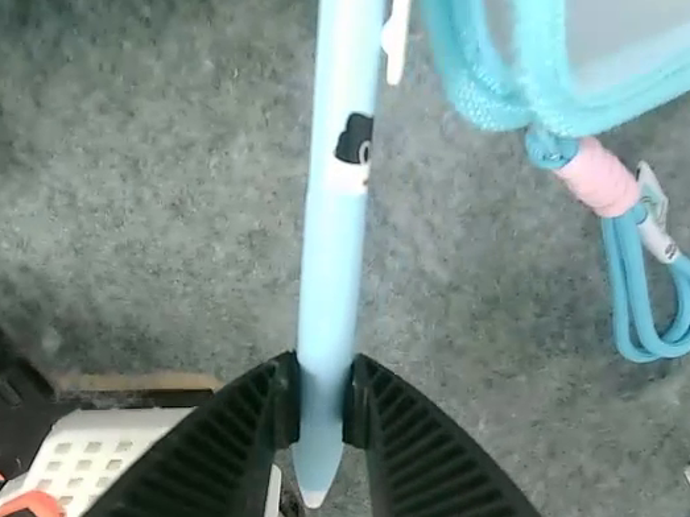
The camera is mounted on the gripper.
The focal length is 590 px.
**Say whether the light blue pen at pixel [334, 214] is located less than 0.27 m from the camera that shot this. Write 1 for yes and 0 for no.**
1

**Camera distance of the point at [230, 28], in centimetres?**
around 19.8 cm

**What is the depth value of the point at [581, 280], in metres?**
around 0.227 m

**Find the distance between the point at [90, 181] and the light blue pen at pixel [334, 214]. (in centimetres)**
around 12.7 cm

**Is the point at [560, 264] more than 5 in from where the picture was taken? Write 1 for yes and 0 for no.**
1

